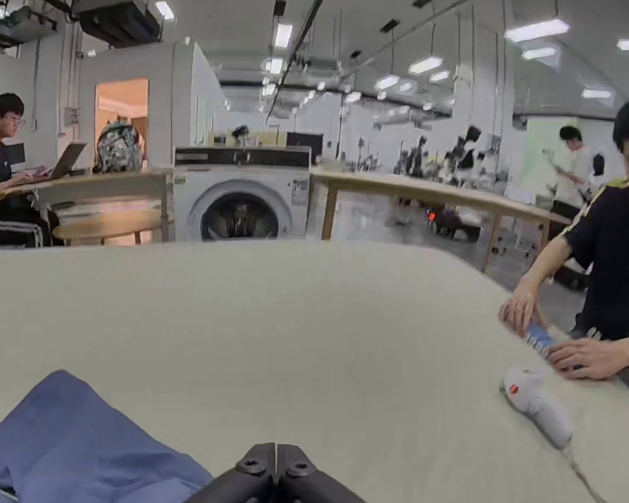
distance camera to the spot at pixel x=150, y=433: 25 cm
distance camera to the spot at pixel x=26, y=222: 123 cm
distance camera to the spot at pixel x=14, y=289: 47 cm
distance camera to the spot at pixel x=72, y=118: 464 cm
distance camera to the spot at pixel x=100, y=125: 530 cm
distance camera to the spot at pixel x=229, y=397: 31 cm
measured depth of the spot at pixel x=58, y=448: 19 cm
